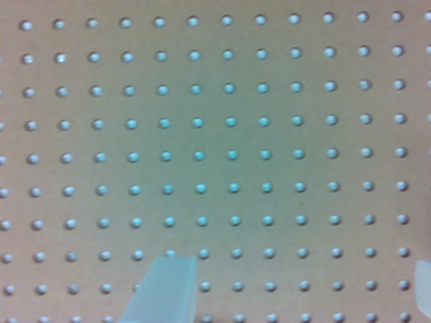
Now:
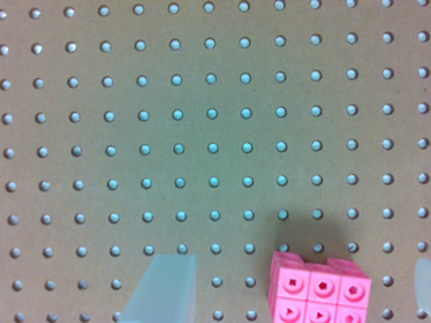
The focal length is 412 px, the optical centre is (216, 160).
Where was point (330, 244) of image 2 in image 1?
out of view
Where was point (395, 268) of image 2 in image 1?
out of view
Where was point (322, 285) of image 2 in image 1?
out of view
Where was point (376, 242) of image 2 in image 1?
out of view
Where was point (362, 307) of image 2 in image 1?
out of view
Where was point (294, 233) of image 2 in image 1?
out of view
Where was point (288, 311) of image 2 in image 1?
out of view
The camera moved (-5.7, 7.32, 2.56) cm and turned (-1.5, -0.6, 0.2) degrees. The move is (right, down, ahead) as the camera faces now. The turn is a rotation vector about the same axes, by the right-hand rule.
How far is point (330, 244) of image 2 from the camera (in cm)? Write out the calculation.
Same point in image 1: out of view, so can't triangulate
Estimated depth ≈ 29.7 cm
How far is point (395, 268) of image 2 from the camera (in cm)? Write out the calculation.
Same point in image 1: out of view, so can't triangulate
Estimated depth ≈ 29.8 cm
